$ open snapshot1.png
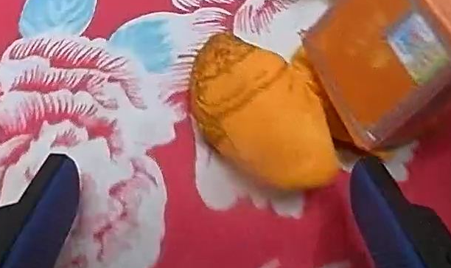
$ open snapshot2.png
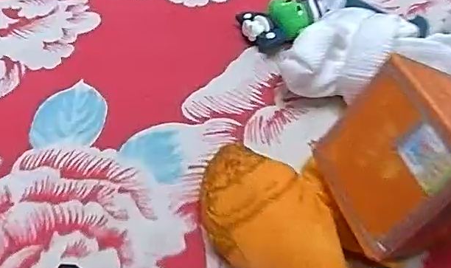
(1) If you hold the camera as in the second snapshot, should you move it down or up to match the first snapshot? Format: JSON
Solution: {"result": "down"}
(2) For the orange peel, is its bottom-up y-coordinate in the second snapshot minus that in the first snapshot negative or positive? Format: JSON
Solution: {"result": "negative"}
